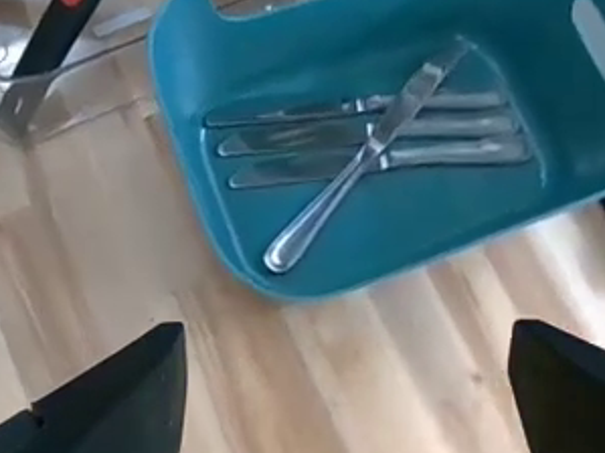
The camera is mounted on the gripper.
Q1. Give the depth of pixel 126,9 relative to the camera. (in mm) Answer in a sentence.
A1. From the viewpoint of this photo, pixel 126,9 is 475 mm away.

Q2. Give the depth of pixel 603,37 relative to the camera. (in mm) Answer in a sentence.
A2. From the viewpoint of this photo, pixel 603,37 is 421 mm away.

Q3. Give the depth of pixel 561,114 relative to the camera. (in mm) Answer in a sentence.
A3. From the viewpoint of this photo, pixel 561,114 is 453 mm away.

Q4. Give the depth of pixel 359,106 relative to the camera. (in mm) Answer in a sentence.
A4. From the viewpoint of this photo, pixel 359,106 is 469 mm away.

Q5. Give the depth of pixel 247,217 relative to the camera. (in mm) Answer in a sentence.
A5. From the viewpoint of this photo, pixel 247,217 is 440 mm away.

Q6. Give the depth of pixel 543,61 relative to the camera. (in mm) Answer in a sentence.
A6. From the viewpoint of this photo, pixel 543,61 is 454 mm away.

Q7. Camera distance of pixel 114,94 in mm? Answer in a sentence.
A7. The camera's distance to pixel 114,94 comes out to 456 mm.

